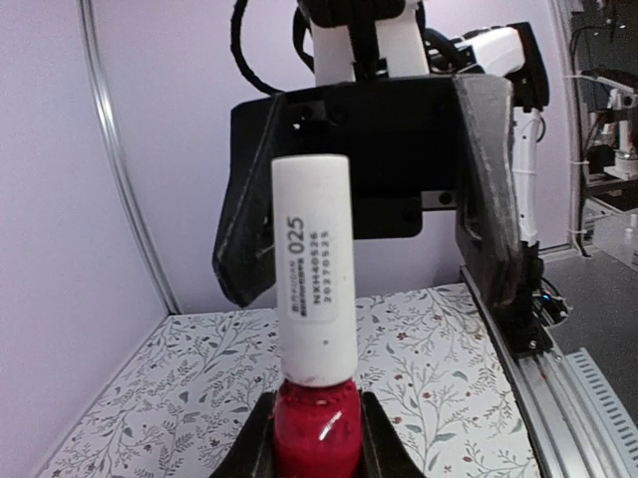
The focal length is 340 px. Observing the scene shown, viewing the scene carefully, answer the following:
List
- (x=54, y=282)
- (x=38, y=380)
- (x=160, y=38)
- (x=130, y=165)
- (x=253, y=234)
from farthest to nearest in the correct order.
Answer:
1. (x=130, y=165)
2. (x=160, y=38)
3. (x=54, y=282)
4. (x=38, y=380)
5. (x=253, y=234)

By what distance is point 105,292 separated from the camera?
640 mm

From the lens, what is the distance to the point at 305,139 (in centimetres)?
13.9

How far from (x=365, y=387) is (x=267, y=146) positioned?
44.1cm

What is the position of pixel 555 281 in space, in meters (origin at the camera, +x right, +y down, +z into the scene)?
(0.469, 0.091, 0.547)

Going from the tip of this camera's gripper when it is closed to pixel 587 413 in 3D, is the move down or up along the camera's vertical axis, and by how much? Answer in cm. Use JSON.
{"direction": "down", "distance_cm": 16.6}

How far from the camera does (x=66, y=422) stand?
0.442 metres

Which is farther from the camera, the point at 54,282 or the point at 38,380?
the point at 54,282

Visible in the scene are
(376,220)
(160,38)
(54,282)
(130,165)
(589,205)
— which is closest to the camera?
(376,220)

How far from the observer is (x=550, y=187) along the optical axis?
2.001 ft

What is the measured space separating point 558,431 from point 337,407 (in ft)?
1.318

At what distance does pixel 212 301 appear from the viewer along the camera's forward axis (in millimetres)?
833

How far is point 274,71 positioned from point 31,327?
662 mm

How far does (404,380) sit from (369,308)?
8.39 inches

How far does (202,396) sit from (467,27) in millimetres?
825

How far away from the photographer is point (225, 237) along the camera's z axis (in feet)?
0.251

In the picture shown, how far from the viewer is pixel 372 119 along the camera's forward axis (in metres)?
0.124

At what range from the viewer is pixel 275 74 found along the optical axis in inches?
24.20

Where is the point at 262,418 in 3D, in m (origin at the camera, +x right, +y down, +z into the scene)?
(-0.012, 0.042, 0.069)

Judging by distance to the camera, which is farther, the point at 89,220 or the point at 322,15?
the point at 89,220

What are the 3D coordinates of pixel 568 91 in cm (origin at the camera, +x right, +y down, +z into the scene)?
(52.0, -29.5, 52.2)

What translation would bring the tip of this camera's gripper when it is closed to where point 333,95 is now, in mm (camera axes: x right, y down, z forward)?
(6, -105, 29)

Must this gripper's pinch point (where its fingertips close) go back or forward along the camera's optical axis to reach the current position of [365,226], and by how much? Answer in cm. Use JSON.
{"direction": "forward", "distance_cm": 5.3}

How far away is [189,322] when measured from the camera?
75.0cm

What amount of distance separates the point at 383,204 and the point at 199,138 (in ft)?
2.115

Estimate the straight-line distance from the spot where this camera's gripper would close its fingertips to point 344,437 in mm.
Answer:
35

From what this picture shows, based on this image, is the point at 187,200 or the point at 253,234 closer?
the point at 253,234
